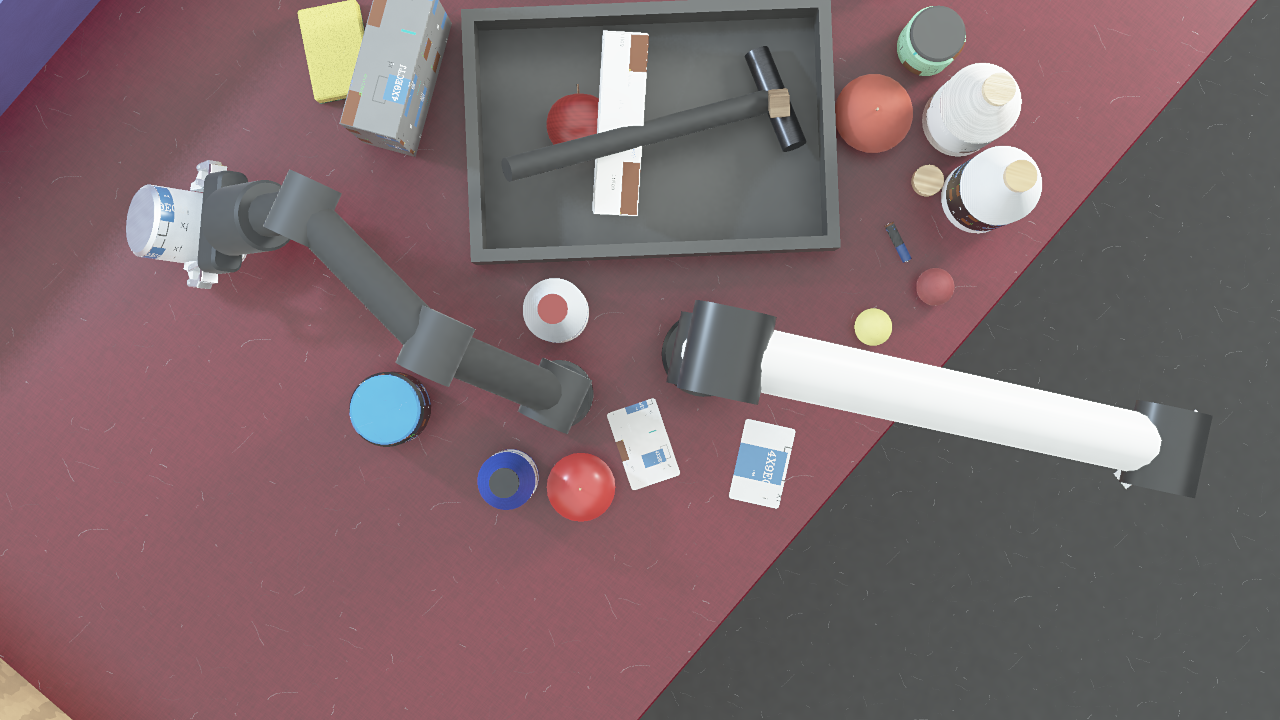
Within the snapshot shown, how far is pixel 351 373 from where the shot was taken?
2.573 meters

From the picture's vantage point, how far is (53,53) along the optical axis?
257.0cm

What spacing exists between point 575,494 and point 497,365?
0.800 feet

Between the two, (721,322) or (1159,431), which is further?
(1159,431)

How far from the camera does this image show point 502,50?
2570 millimetres

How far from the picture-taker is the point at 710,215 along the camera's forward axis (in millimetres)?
2570

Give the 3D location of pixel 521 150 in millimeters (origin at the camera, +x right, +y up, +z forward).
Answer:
(-125, 221, 2570)

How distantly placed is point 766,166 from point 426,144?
36.0 cm

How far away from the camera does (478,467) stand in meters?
2.573

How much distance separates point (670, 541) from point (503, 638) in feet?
0.670

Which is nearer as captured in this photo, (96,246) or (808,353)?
(808,353)

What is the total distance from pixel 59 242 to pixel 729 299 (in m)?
0.711

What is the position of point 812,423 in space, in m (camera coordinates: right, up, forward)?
(0.182, -0.067, 2.573)

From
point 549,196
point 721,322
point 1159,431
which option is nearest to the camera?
point 721,322

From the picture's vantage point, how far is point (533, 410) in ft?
7.904

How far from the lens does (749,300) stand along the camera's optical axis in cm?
257.3

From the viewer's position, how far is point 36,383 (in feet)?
8.442

